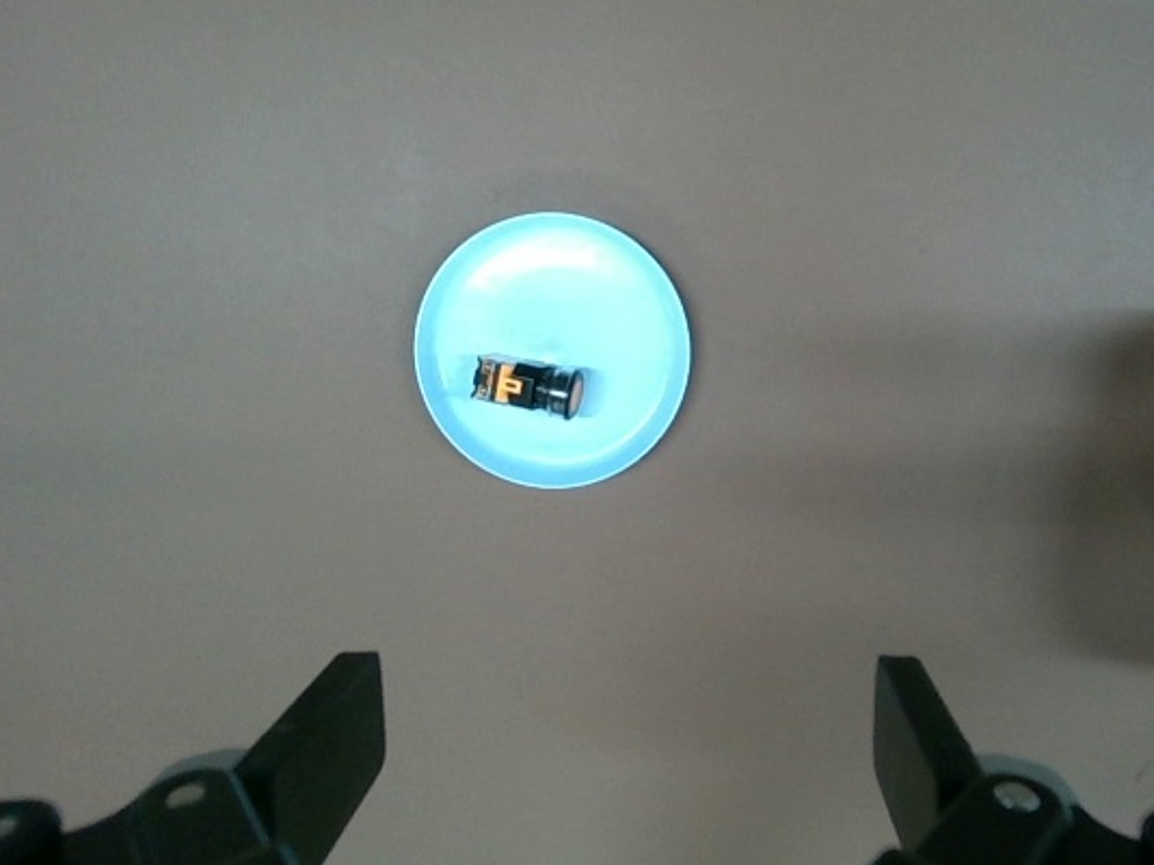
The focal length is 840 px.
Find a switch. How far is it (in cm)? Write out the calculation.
Location: (526, 388)
Edge pixels: (473, 377), (582, 395)
Size in pixels = √((582 − 473)² + (395 − 377)²) = 110 px
Actual size ≈ 7.2 cm
Depth = focal length × actual size ÷ size in pixels = 840 × 7.2 ÷ 110 = 55.0 cm
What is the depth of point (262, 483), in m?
0.596
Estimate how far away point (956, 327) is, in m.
0.576
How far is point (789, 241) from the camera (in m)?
0.570
